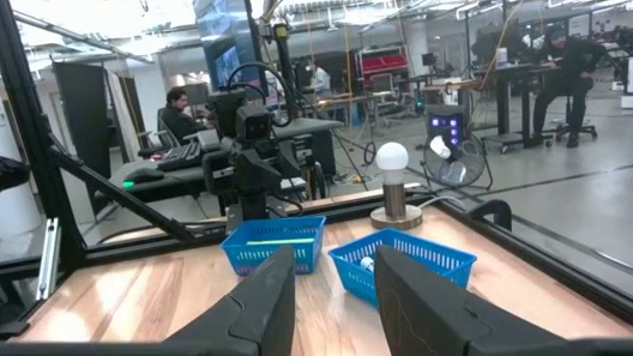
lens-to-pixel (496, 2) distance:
4.07 metres.
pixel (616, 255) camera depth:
2.13 metres.
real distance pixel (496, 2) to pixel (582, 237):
2.74 metres.
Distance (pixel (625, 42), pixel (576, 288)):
4.51 metres.
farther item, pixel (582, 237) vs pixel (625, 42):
Pixel (625, 42).
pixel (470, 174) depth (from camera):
3.49 metres.
